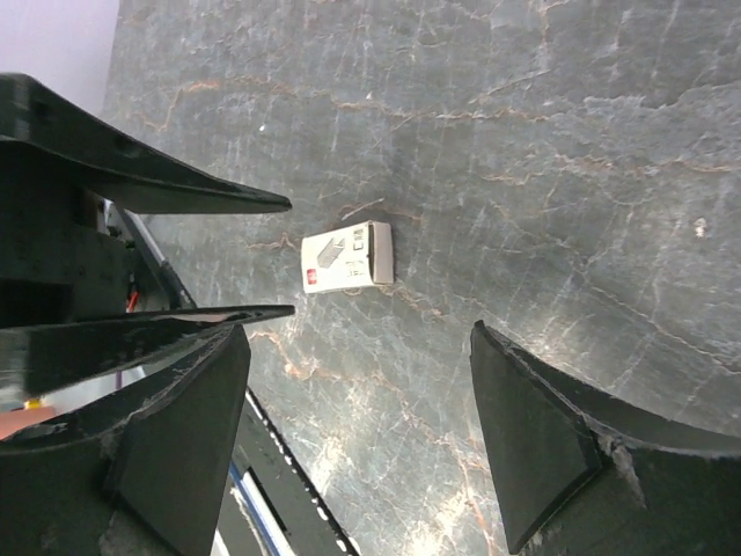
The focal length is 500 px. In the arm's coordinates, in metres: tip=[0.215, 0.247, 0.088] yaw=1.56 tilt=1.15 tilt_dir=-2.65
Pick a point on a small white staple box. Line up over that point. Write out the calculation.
Small white staple box: at (346, 255)
Where the gripper would land: (503, 325)
Gap right in the image ~ -0.077 m
Gap up in the image ~ 0.032 m
Image right, in the arm's axes = (cos(yaw), sin(yaw)) = (cos(1.56), sin(1.56)) = (0.011, 1.000)
Image up, in the arm's axes = (-sin(yaw), cos(yaw)) = (-1.000, 0.011)
Move = gap right * image right + gap up * image up = -0.077 * (0.011, 1.000) + 0.032 * (-1.000, 0.011) = (-0.033, -0.077) m
New position = tip + move = (0.215, 0.247) + (-0.033, -0.077) = (0.182, 0.170) m
Length of the move = sqrt((-0.033)**2 + (-0.077)**2) = 0.084 m
Lined up before moving (within 0.02 m)? 0.084 >= 0.02, so no
